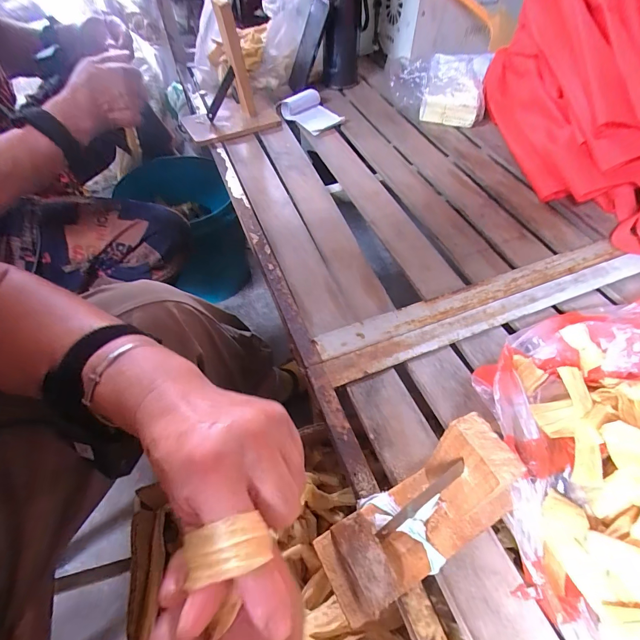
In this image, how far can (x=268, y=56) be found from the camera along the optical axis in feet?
2.315

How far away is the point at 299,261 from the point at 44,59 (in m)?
0.594

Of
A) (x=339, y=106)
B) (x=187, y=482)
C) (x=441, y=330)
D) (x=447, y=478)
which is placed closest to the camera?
(x=187, y=482)

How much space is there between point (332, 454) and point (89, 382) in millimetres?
324

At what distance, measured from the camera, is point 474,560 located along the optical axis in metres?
0.269

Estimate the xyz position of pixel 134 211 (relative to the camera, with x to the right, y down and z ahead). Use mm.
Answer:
(-303, -178, 555)

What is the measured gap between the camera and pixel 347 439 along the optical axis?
0.331 metres

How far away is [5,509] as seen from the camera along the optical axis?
11.49 inches

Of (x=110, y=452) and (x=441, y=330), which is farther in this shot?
(x=441, y=330)

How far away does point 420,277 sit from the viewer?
1.535 feet

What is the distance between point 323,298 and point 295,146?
33.2 centimetres

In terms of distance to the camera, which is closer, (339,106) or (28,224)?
(28,224)

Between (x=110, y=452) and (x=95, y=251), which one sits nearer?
(x=110, y=452)

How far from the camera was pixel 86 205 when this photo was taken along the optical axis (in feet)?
1.775

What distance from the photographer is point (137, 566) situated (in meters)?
0.351

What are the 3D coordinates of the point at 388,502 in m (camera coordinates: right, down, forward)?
(0.056, 0.149, 0.277)

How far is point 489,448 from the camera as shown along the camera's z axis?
8.01 inches

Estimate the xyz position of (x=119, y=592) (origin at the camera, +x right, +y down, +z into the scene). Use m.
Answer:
(-0.322, 0.436, 0.544)

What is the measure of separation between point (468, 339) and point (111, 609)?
0.679 metres

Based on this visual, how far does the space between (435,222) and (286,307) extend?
285mm

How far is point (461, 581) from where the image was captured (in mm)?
260

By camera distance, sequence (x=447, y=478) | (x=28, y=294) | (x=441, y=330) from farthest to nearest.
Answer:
(x=441, y=330)
(x=28, y=294)
(x=447, y=478)

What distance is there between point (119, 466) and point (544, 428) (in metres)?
0.344
